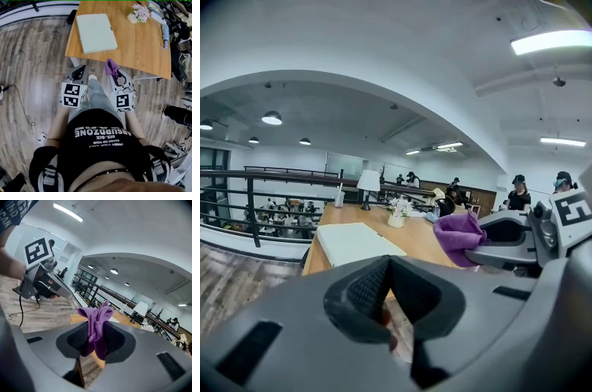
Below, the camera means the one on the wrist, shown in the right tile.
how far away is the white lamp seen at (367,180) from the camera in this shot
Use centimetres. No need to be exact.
97cm
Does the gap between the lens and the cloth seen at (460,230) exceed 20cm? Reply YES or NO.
NO
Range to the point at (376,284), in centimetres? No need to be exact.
8cm
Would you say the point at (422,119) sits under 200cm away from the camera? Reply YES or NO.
NO
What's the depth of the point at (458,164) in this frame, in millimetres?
5154mm
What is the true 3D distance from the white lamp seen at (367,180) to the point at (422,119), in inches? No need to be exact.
135in
